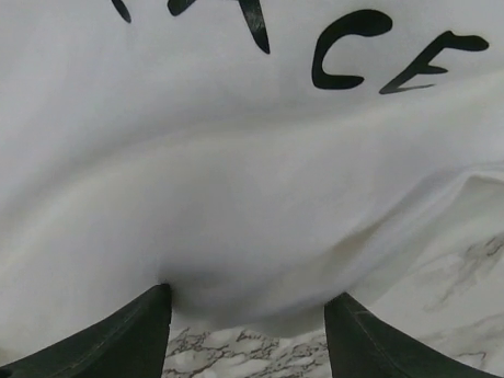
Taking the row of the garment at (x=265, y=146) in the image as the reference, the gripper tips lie below it.
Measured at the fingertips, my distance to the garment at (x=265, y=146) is 51 mm.
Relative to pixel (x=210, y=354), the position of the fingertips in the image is higher.
